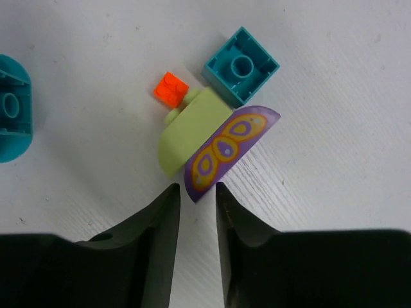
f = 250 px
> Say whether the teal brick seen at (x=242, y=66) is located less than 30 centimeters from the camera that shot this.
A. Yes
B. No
A.
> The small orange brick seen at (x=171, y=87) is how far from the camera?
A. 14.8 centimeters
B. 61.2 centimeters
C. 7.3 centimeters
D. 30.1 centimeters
A.
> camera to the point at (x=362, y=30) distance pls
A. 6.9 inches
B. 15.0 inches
A.
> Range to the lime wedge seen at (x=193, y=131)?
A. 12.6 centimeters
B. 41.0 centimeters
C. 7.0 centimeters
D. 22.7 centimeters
A.
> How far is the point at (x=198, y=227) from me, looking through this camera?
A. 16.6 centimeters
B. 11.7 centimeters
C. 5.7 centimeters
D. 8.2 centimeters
A.
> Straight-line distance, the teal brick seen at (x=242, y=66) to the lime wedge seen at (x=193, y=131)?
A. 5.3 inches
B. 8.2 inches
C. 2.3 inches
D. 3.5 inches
C.
